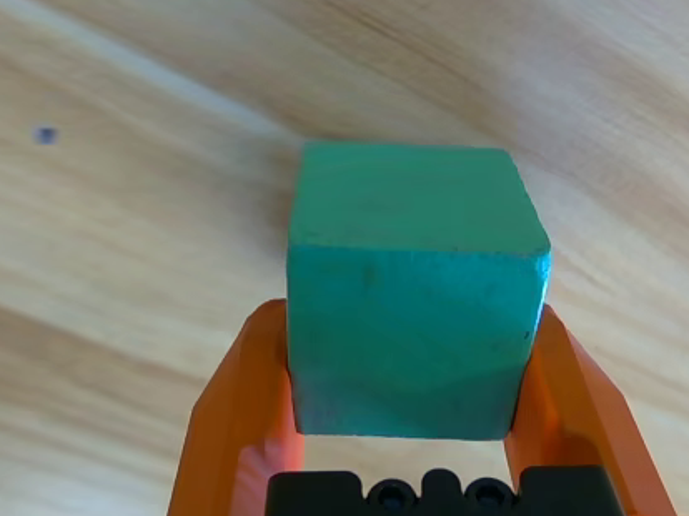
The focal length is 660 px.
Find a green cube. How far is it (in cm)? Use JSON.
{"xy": [418, 245], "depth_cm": 9.7}
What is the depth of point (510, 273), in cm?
9.8
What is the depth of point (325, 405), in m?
0.116
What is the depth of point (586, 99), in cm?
13.5
